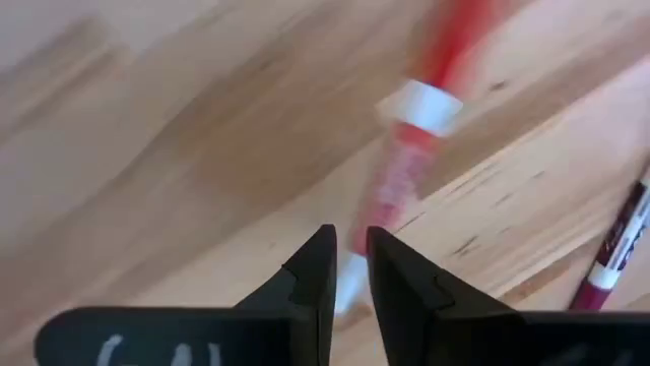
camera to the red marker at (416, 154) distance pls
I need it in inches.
4.4 in
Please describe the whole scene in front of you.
I'm looking at a wooden surface with light and darker brown grain. A blurry red marker with a white band lies in line with my dark gripper fingers, and a dark maroon marker with a white band is partly cut off at the right edge. Part of the view is blurred.
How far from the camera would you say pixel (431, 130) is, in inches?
4.3 in
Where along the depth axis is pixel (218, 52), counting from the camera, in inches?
3.2 in
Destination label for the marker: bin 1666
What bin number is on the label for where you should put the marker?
Bin 1666
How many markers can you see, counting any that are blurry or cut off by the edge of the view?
Two markers
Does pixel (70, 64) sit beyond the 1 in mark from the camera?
yes
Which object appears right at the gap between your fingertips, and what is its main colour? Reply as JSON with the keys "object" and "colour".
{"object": "marker", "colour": "red"}
